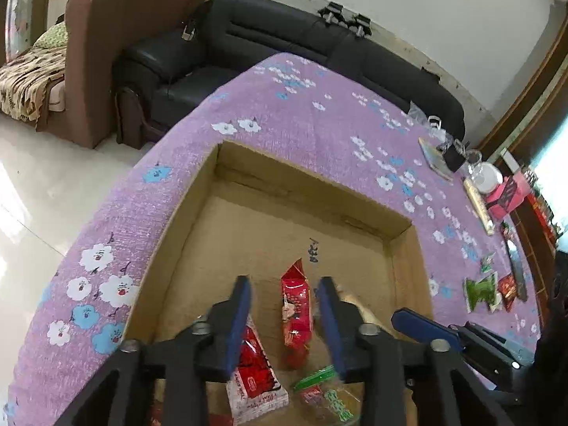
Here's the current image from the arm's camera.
Tell me which of the red snack packet at 296,311 and the shallow cardboard box is more distant from the lens.
=> the shallow cardboard box
Distance of the black sofa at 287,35 from the lens? (in cm)
=> 104.2 cm
Give the depth of the white-and-red packet at 256,381 relative to the camera. (in cm)
=> 10.7 cm
Determine whether the red snack packet at 296,311 is wider than 4 cm. Answer yes or no.
=> no
